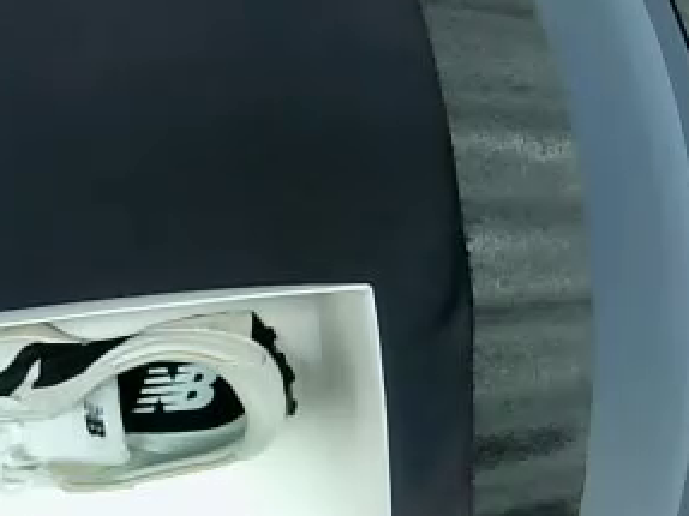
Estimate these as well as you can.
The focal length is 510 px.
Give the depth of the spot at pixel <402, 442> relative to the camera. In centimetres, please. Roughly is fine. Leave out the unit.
36
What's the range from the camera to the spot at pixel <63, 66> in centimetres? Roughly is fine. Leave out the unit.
33
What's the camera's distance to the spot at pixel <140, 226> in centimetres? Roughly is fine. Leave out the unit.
34
